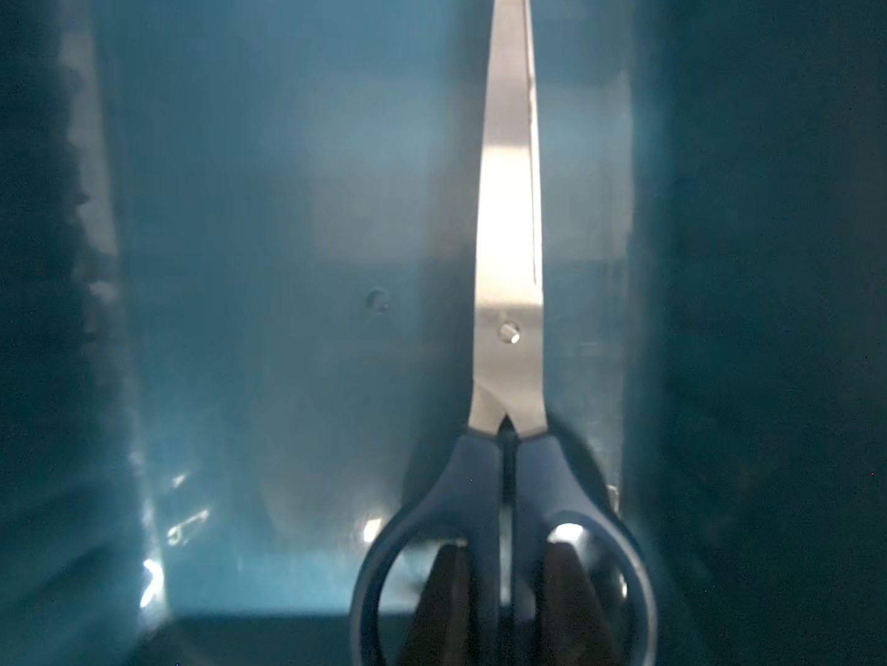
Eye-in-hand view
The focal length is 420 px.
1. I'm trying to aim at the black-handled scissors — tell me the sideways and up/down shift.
left 8mm / up 21mm
